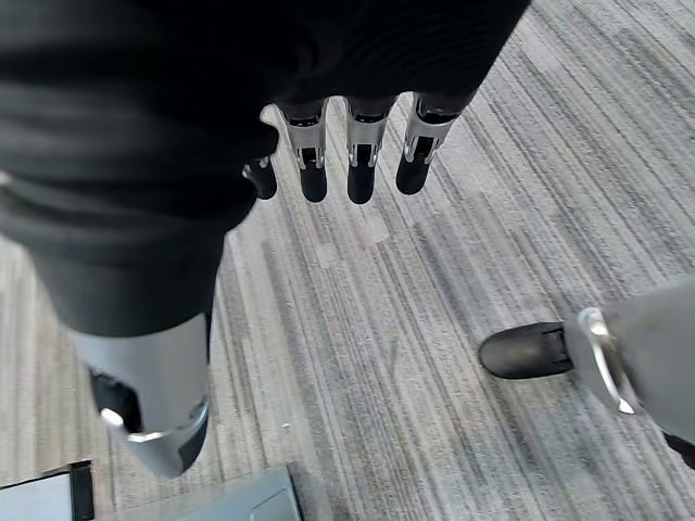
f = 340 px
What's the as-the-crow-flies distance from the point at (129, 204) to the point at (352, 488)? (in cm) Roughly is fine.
It comes to 56 cm.
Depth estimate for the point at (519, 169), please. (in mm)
531 mm.
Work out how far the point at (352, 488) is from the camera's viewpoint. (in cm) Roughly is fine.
Close to 50 cm.
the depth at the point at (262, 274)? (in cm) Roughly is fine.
I'd say 64 cm.
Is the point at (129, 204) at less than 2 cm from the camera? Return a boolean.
False
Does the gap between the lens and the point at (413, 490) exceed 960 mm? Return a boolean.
False
